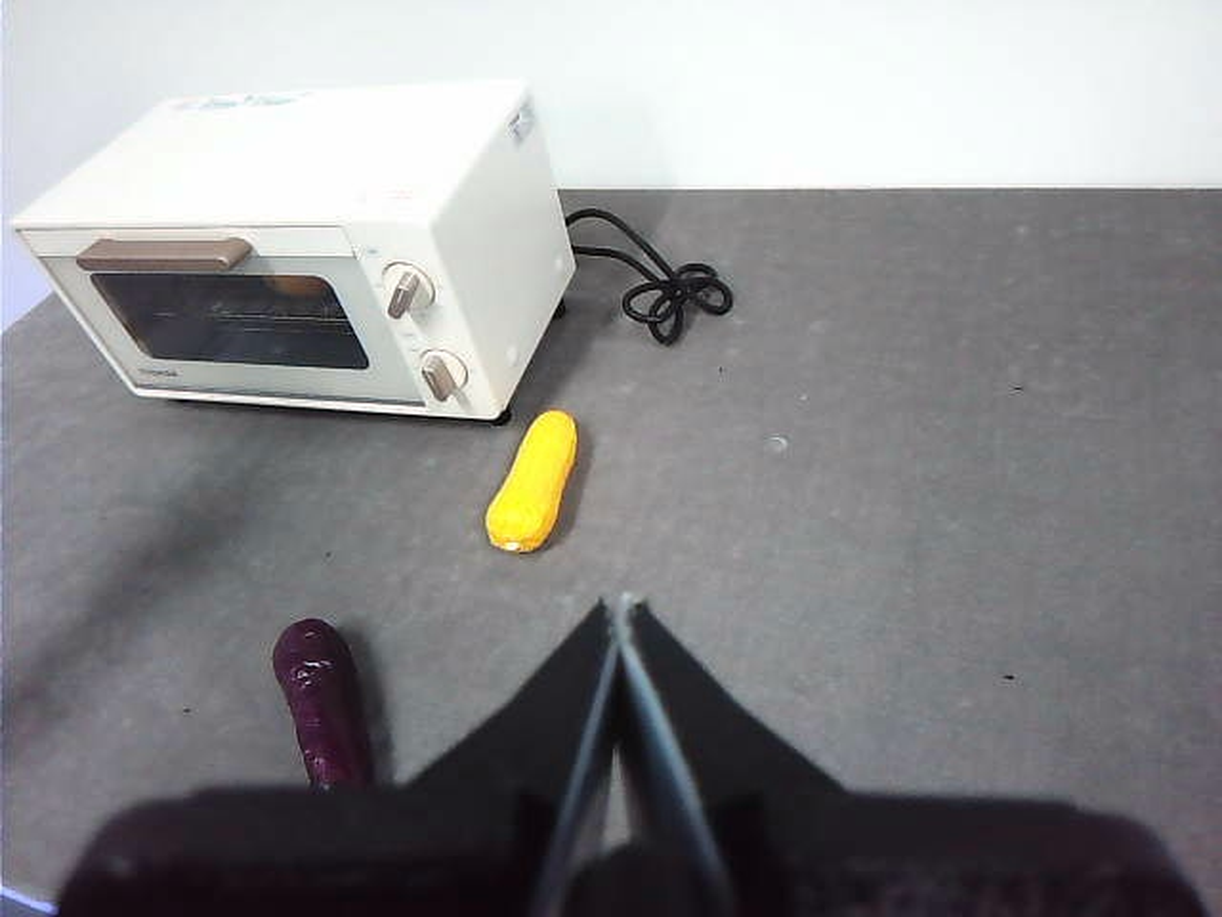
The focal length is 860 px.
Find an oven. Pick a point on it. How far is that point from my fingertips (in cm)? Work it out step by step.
Where the fingertips would meet: pixel (625, 621), depth ~ 13.4 cm
Oven: pixel (361, 174), depth ~ 60.5 cm
Ahead = object depth - fingertip depth = 60.5 - 13.4 = 47.1 cm
Right of the fingertips ~ -18.5 cm
Down from the fingertips ~ -22.3 cm
Total distance = sqrt(ahead**2 + right**2 + down**2) = sqrt(47.1**2 + (-18.5)**2 + (-22.3)**2) = 55.3 cm
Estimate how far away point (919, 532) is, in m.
0.570
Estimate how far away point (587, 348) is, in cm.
76.4
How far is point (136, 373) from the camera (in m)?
0.755
